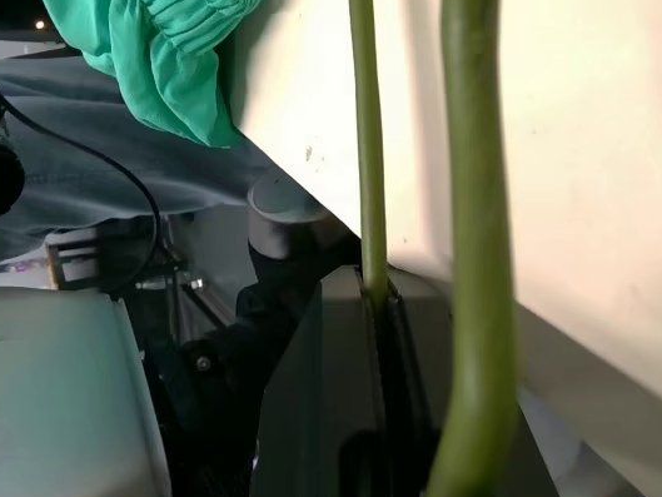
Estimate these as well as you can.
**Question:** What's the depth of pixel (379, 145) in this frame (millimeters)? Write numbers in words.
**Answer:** eighty-one millimetres

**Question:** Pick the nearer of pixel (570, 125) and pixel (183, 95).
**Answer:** pixel (570, 125)

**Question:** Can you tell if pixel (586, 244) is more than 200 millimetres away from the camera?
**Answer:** no

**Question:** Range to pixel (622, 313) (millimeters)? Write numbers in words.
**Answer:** sixty-seven millimetres

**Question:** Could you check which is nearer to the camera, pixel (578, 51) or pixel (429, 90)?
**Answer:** pixel (578, 51)

